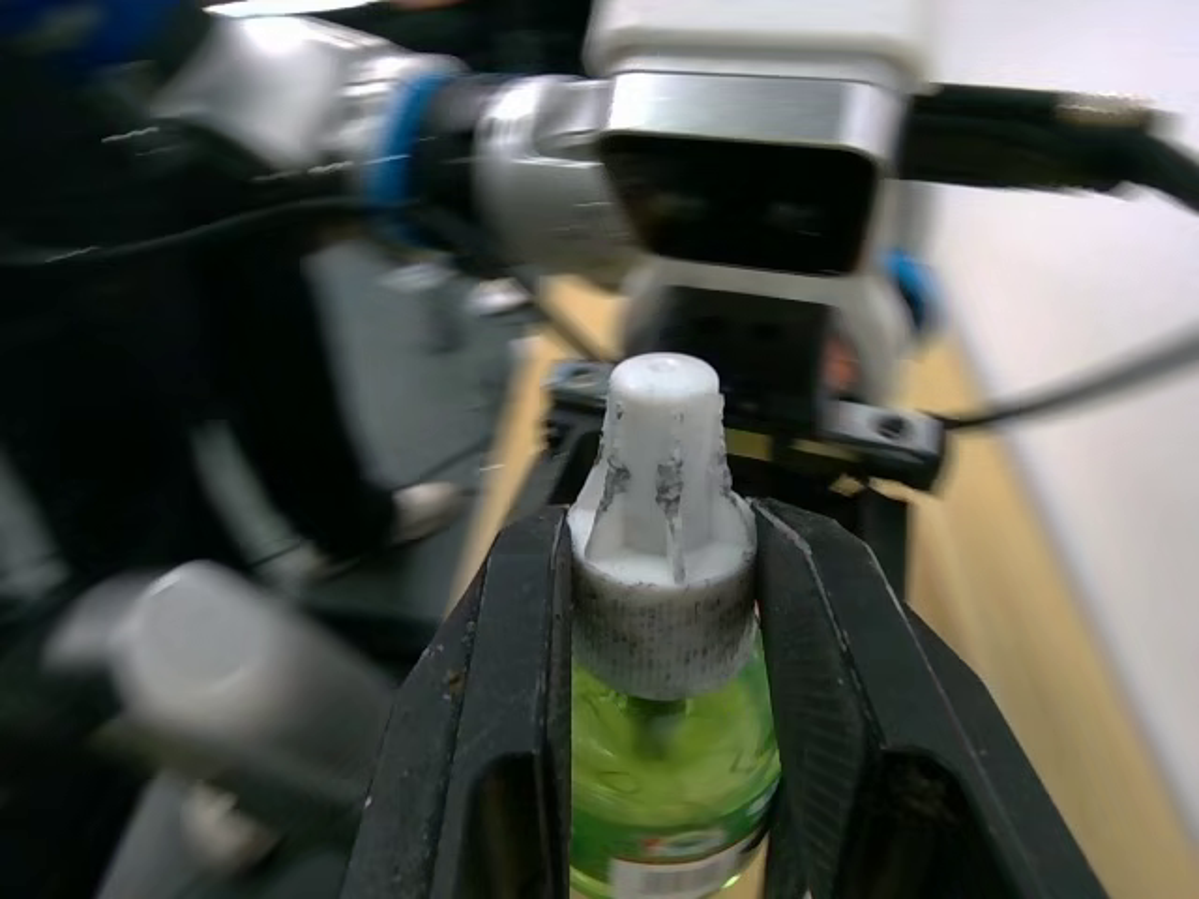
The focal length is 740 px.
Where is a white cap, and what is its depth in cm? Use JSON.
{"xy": [660, 523], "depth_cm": 8.8}
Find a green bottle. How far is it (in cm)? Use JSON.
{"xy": [671, 725], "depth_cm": 10.2}
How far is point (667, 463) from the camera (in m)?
0.09
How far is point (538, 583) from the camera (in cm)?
7.6
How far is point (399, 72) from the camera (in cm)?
24.6
